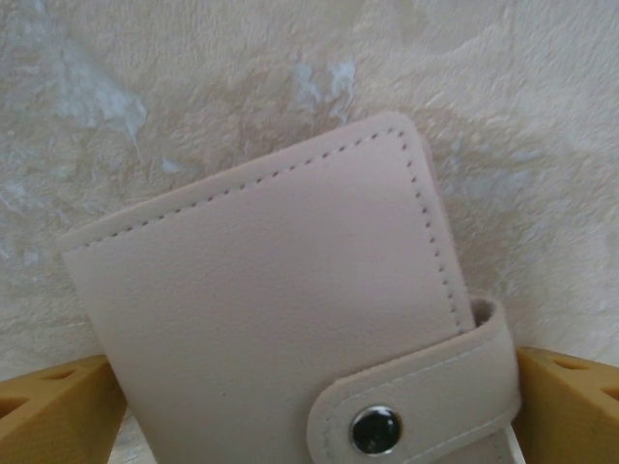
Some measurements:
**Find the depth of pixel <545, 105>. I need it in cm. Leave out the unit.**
8.5

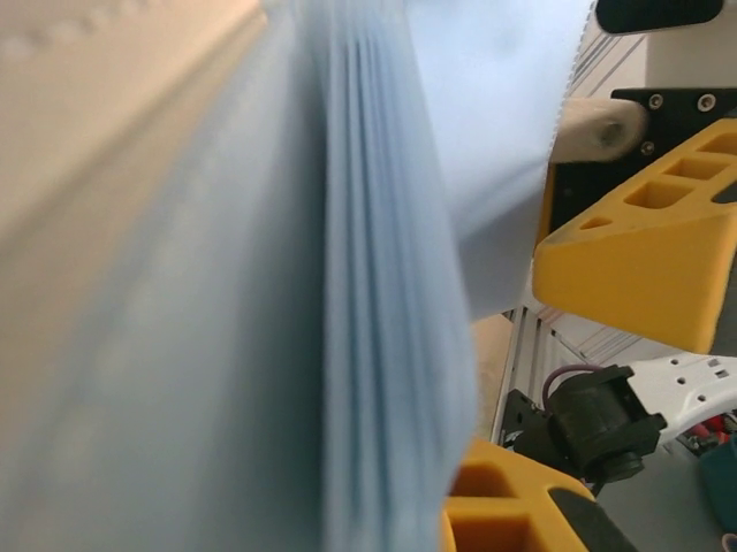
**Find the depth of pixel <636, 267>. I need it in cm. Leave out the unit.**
9.3

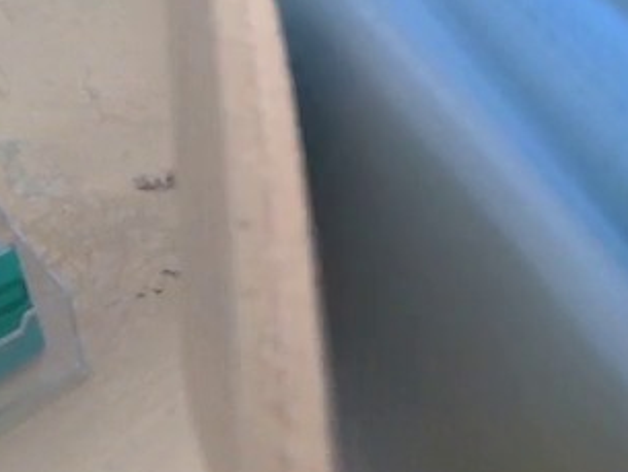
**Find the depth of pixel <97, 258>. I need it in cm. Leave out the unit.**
43.2

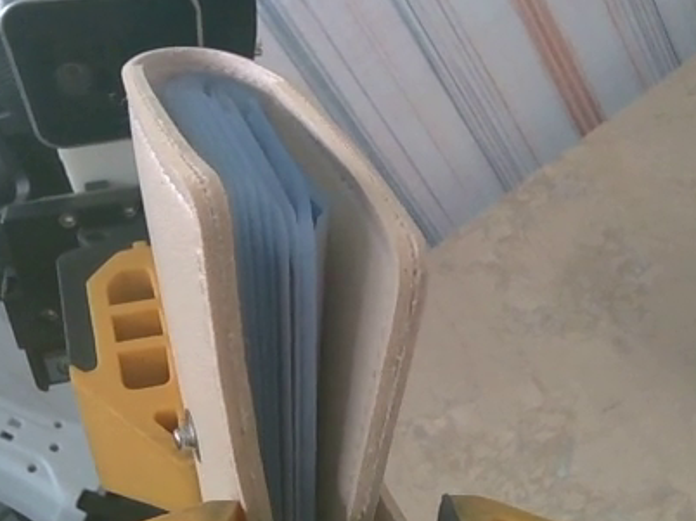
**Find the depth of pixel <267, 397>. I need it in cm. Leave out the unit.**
8.7

